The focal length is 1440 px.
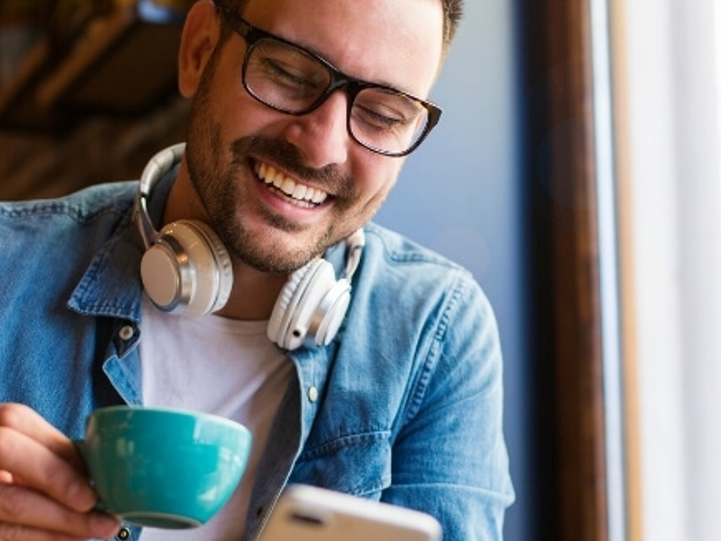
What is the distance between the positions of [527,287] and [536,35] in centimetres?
27

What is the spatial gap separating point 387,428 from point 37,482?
0.49m

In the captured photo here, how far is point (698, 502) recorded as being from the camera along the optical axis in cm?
135

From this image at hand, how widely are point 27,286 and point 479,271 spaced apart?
48cm

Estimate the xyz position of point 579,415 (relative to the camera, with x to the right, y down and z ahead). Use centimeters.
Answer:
(22, 14, 142)

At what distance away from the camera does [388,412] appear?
126 centimetres

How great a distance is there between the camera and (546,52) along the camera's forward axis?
1.50 meters

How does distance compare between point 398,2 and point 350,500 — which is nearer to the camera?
point 350,500

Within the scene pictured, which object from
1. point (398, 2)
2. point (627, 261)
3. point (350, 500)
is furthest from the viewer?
point (627, 261)

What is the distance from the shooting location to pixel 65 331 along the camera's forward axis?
1263 millimetres

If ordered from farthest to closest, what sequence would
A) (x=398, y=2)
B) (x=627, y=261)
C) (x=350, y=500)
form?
(x=627, y=261) > (x=398, y=2) > (x=350, y=500)

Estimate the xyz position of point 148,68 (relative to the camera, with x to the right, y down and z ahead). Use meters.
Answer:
(-0.31, -0.29, 2.07)

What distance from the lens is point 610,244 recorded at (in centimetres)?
142

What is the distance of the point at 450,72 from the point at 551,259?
222mm

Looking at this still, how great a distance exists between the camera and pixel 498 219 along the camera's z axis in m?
1.52

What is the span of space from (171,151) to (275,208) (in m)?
0.22

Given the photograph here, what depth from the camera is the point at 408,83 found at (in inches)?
46.8

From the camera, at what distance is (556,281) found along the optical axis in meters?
1.47

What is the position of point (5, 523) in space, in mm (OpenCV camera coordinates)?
(-211, 150, 853)

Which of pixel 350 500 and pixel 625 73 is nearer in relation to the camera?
pixel 350 500

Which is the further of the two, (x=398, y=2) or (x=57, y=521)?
(x=398, y=2)

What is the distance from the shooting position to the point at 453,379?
1.30 metres

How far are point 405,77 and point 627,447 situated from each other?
1.47 feet
